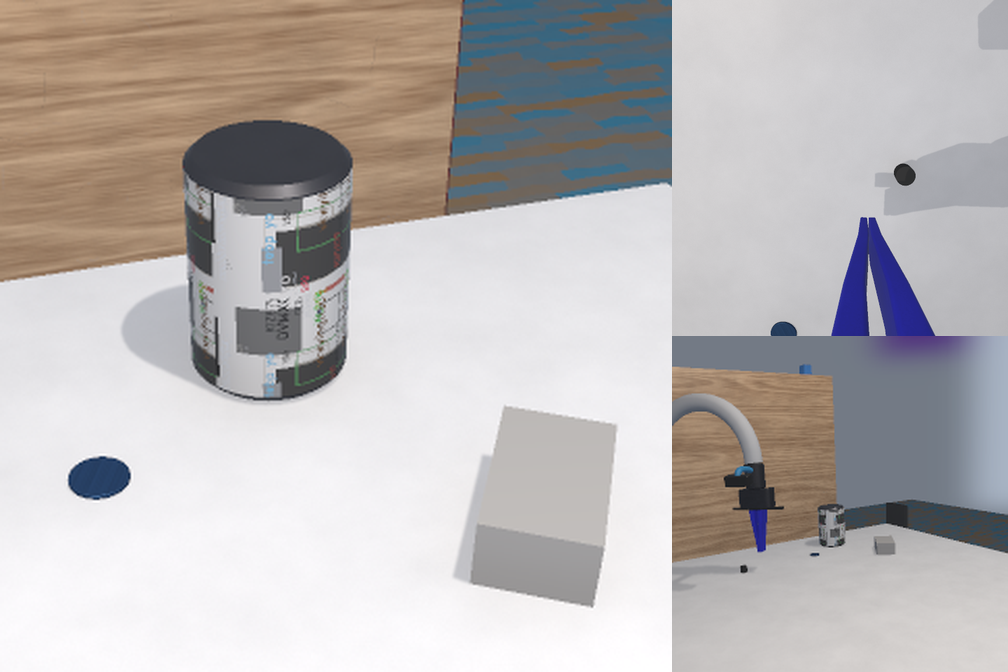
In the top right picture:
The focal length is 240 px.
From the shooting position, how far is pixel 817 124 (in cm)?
20.4

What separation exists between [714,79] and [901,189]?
18.0cm

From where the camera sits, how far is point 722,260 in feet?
0.78

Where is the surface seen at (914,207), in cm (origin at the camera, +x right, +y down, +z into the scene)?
(6.5, 3.4, 20.9)

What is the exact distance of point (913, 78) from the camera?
18.9 centimetres

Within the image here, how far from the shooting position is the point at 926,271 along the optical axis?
0.718 ft

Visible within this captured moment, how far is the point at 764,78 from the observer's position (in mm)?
202

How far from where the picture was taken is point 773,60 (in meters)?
0.20

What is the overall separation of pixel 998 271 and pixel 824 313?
0.551 ft

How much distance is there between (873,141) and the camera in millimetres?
202

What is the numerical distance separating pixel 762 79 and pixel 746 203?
10.8 centimetres

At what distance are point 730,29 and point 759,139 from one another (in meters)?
0.09

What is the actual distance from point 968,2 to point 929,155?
0.12m

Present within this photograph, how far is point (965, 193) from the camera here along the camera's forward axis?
202 mm

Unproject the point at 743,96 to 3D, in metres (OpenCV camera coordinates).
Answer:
(-0.079, -0.059, 0.206)

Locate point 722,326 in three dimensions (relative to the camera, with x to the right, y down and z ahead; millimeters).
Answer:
(-116, 158, 252)

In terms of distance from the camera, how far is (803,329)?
0.24m
